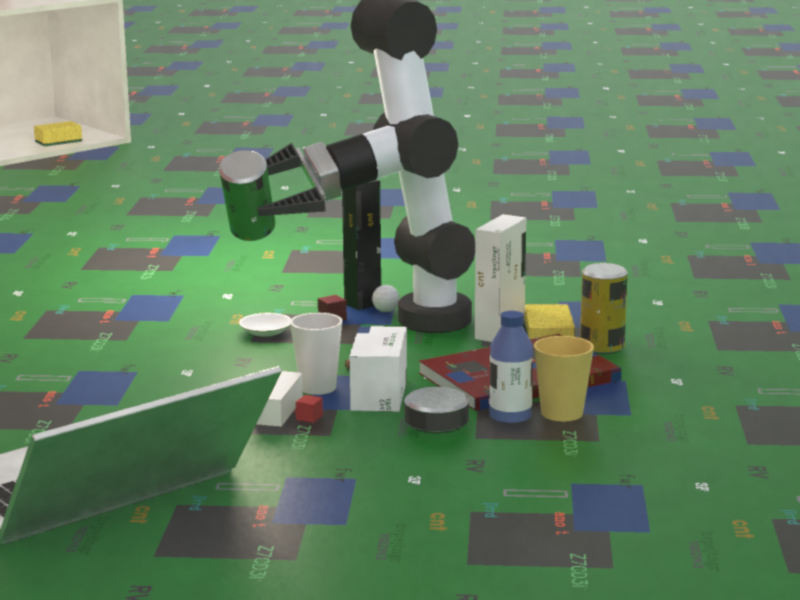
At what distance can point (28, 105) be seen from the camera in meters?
3.932

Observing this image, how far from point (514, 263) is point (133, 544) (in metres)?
0.849

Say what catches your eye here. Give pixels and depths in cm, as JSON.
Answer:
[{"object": "laptop", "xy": [129, 455], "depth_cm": 188.2}, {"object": "box", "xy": [378, 369], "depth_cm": 222.7}]

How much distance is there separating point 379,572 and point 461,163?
6.074 ft

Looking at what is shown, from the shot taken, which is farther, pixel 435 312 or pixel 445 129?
pixel 435 312

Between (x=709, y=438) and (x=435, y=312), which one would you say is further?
(x=435, y=312)

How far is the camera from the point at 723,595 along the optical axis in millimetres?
1756

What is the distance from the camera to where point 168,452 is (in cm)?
192.9

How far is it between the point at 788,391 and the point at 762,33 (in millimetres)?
3005

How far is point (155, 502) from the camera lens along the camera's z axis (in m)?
1.982

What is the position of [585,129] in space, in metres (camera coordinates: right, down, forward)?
(0.429, -0.395, 3.861)

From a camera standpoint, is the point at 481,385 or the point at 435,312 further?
the point at 435,312

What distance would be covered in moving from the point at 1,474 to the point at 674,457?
833mm

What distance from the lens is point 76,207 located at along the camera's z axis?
10.647 ft

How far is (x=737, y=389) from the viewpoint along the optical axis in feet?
7.585

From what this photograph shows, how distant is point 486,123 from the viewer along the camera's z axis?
3930mm

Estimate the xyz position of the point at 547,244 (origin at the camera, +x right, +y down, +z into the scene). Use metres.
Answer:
(0.264, -0.099, 2.983)

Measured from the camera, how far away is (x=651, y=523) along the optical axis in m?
1.919
